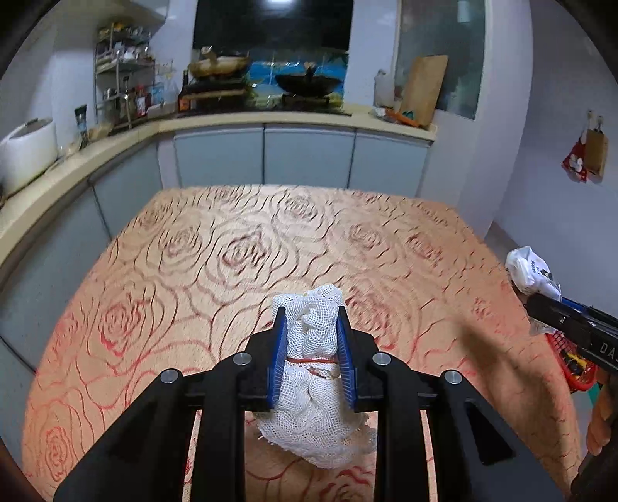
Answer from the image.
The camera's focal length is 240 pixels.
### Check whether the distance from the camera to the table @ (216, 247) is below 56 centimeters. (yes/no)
yes

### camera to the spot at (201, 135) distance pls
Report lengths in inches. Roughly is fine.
30 inches

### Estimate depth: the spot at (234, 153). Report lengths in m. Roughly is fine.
0.84 meters

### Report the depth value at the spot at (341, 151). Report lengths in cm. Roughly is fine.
90 centimeters

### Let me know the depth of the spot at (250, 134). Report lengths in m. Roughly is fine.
0.80 meters

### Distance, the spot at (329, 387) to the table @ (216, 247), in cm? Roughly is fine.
25 centimeters

